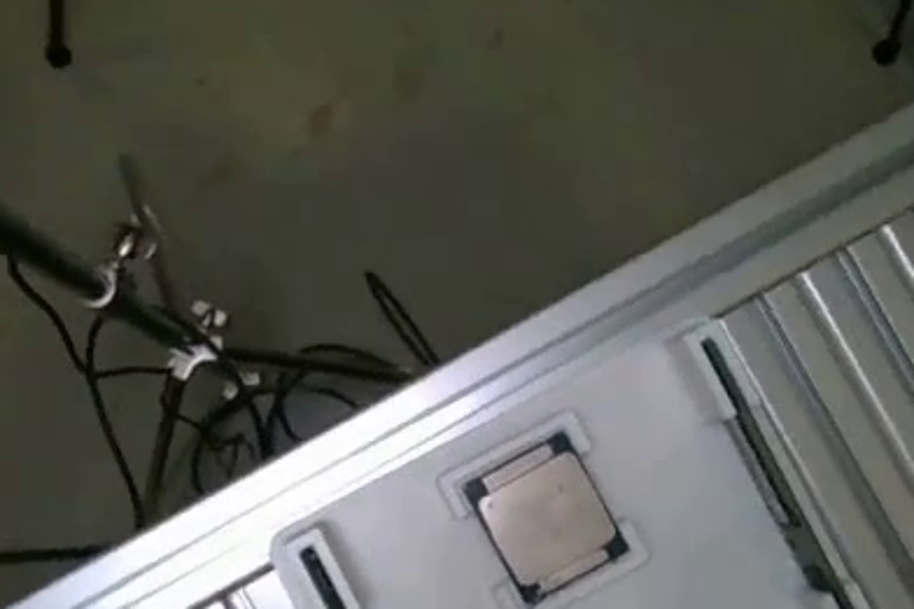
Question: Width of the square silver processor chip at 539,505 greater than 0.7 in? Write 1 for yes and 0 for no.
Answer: 1

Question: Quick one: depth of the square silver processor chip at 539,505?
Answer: About 13.4 in.

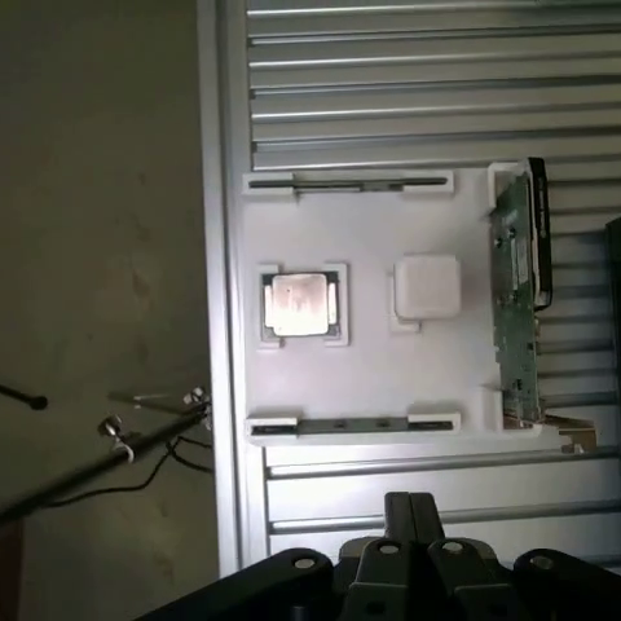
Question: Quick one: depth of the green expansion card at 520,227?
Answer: About 12.0 in.

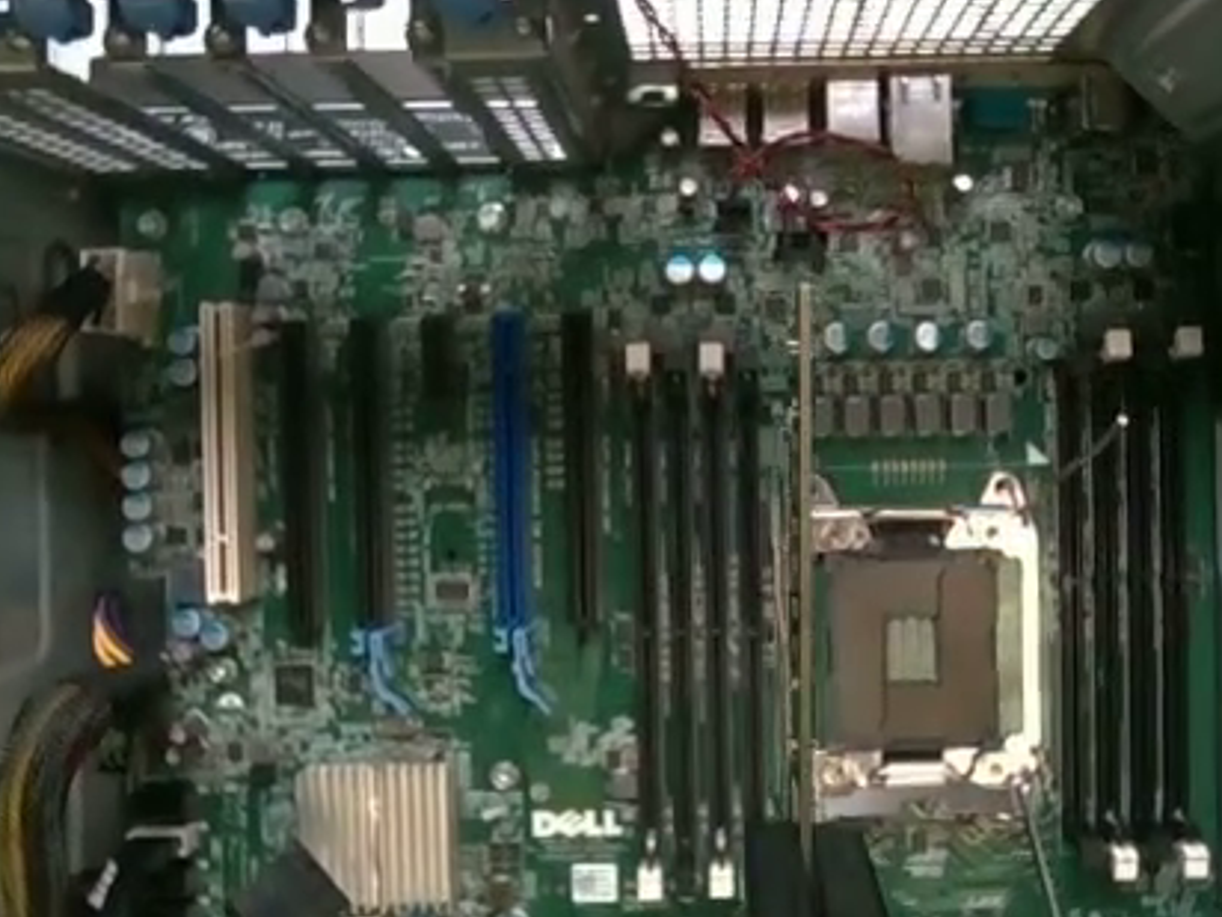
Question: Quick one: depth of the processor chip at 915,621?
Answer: About 13.7 in.

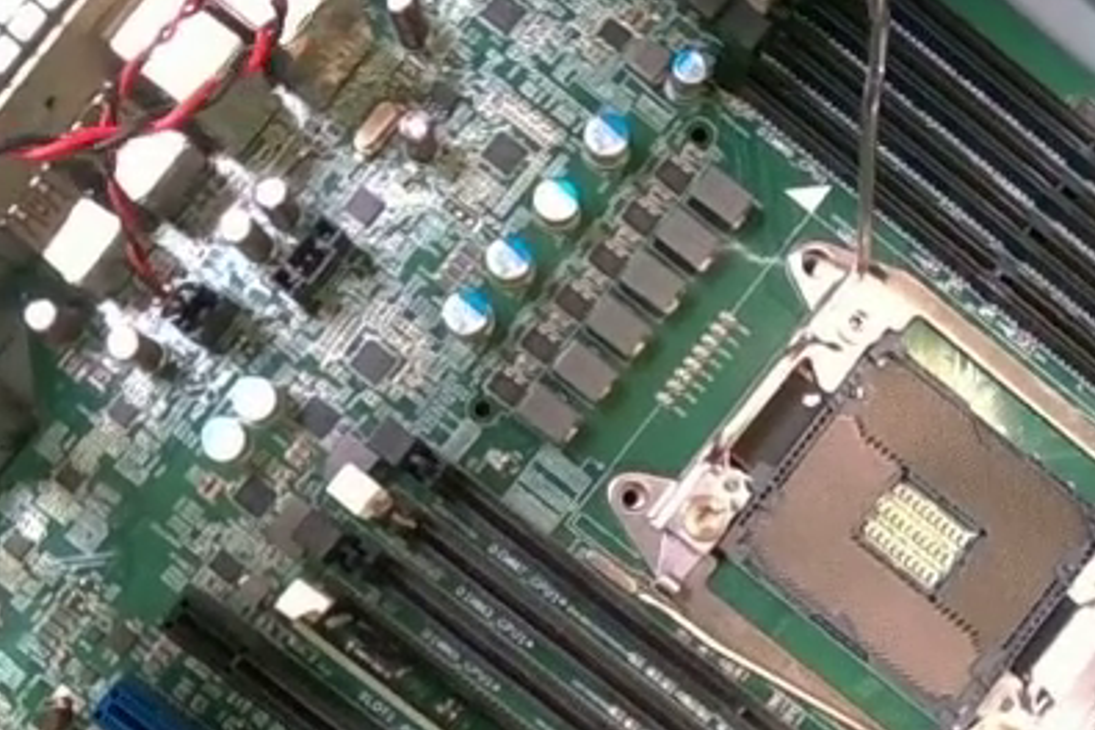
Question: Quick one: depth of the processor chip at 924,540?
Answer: About 8.3 in.

